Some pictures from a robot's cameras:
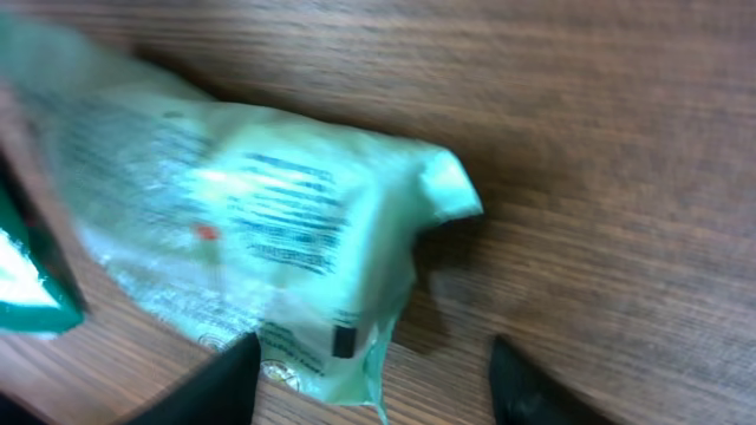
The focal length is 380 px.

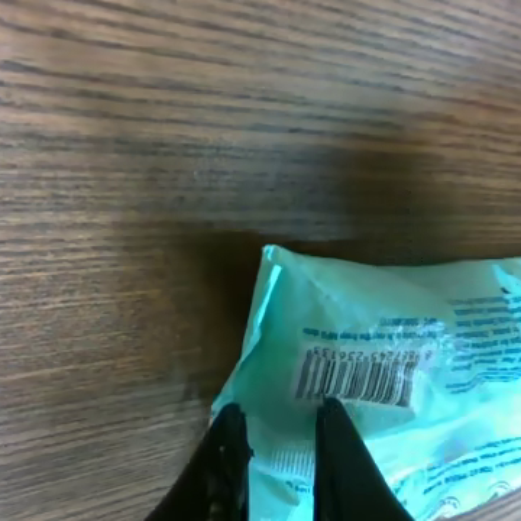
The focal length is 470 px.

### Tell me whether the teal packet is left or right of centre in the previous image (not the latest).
left

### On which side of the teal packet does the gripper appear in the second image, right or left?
left

